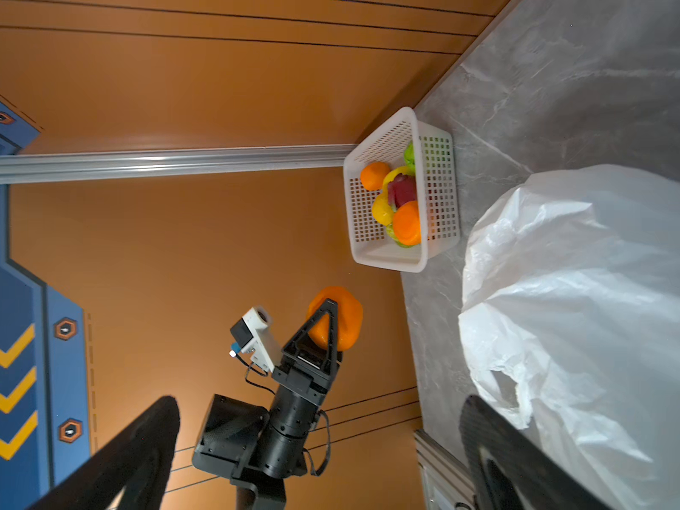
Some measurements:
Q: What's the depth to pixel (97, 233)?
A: 0.611 m
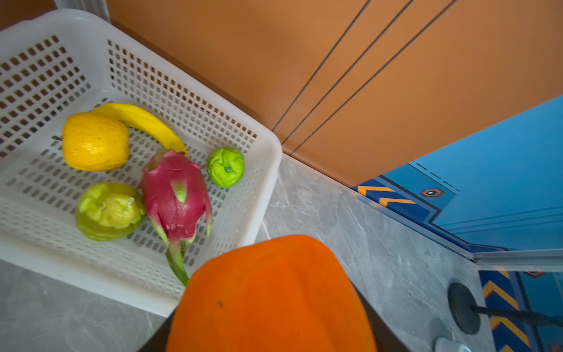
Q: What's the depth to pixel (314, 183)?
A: 0.479 m
